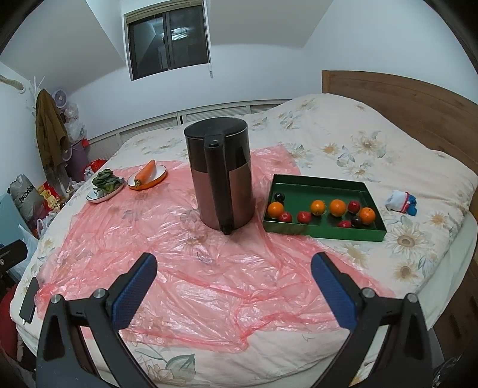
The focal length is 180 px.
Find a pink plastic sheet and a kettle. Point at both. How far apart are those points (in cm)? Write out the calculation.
Pink plastic sheet: pixel (218, 289), depth ≈ 27.4 cm
Kettle: pixel (218, 142), depth ≈ 26.6 cm
Offset across the image ≈ 23.2 cm
Depth offset = 27.4 − 26.6 = 0.8 cm
Distance = √(offset across the image² + depth offset²) = √(23.2² + 0.8²) = 23.2 cm
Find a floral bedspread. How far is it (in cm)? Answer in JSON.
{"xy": [334, 136], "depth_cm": 73.5}
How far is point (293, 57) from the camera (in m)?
1.624
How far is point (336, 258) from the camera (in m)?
0.299
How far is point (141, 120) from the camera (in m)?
1.804
